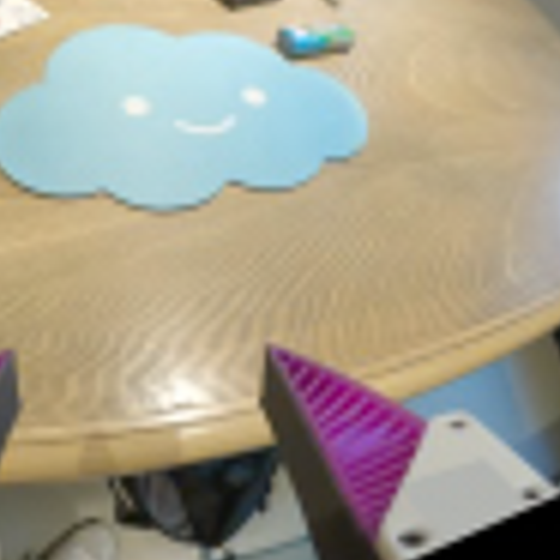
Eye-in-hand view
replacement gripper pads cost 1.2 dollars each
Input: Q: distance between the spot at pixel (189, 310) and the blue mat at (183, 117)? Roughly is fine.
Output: Estimated: 0.17 meters.
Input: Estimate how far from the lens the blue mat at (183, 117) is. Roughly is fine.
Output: That's 0.40 meters.
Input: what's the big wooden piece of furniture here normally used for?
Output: it's a table, normally used for putting things on or for working and eating at.
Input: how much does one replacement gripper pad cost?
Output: one replacement pad costs 1.2 dollars.
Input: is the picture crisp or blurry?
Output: pretty blurry and low-res
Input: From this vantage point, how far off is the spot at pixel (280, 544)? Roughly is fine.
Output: The camera is 0.92 meters from the spot at pixel (280, 544).
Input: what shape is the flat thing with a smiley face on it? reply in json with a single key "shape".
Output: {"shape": "cloud"}
